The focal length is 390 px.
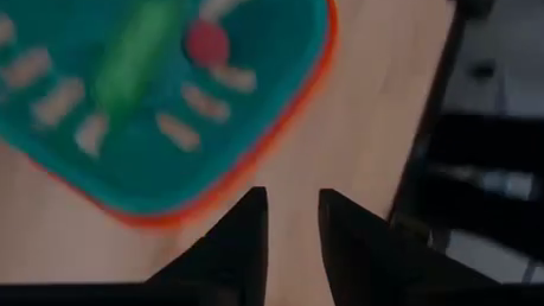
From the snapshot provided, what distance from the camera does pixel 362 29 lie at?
0.333m

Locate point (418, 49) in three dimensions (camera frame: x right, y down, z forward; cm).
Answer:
(13.8, -9.8, 36.3)

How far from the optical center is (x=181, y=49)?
26.5 centimetres

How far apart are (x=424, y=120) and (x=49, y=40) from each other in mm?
329

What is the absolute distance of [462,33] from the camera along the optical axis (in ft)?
1.279

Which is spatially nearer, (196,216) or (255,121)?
(255,121)

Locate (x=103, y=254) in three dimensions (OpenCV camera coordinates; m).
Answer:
(-0.120, 0.072, 0.269)

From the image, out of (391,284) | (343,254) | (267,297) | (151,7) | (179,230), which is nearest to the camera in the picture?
(391,284)

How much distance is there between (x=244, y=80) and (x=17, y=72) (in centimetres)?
14.3

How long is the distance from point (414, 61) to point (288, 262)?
8.64 inches

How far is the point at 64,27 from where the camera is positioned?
0.767 feet

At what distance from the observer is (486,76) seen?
1.510 m

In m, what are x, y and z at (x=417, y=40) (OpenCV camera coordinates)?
(0.137, -0.105, 0.361)

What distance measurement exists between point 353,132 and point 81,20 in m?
0.232

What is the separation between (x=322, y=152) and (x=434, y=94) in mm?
140

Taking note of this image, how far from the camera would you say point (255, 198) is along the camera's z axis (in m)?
0.099

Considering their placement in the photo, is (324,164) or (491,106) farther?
(491,106)

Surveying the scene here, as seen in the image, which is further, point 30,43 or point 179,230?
point 179,230

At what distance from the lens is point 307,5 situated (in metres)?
0.206

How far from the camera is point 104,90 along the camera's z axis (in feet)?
0.777

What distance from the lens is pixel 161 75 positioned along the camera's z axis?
0.263 meters

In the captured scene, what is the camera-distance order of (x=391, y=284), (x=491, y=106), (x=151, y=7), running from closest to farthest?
(x=391, y=284) → (x=151, y=7) → (x=491, y=106)

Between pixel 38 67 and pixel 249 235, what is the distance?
221 mm
